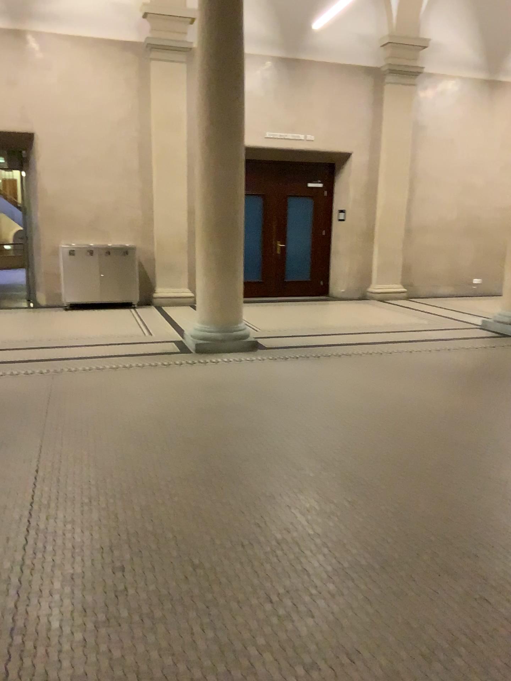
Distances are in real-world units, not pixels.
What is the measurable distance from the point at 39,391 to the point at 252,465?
7.31 feet

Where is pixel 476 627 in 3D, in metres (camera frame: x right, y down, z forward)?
(0.78, 1.03, 1.99)

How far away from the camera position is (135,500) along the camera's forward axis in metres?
2.84

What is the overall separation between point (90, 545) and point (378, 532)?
50.4 inches

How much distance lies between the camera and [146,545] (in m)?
2.45

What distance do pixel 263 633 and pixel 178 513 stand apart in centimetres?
89

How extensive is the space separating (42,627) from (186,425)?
78.7 inches

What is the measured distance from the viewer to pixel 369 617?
2.02m

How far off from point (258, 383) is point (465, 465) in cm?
206

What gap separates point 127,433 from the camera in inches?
146

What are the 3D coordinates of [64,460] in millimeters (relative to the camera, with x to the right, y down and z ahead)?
(-1110, 741, 3301)

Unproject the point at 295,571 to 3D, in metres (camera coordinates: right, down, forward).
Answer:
(0.17, 0.96, 2.28)

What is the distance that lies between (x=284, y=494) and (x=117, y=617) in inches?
45.1

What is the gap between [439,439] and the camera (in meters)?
3.74

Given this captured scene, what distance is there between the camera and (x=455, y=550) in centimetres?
245

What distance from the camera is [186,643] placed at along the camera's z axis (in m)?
1.89

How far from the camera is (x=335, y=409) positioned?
14.1 feet

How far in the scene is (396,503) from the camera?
2873mm
